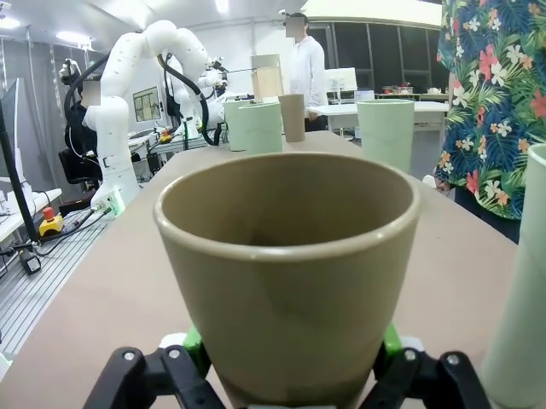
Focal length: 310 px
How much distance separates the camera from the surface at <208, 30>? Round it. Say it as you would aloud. Four hundred seventy-seven centimetres.
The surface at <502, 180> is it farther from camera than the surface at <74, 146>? No.
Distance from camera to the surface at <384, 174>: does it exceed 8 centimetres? Yes.
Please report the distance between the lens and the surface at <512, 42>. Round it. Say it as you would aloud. Forty-one centimetres.
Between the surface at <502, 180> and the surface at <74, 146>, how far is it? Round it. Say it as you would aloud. Three hundred seven centimetres.
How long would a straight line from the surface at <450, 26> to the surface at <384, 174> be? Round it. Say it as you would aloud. Eighty-seven centimetres.
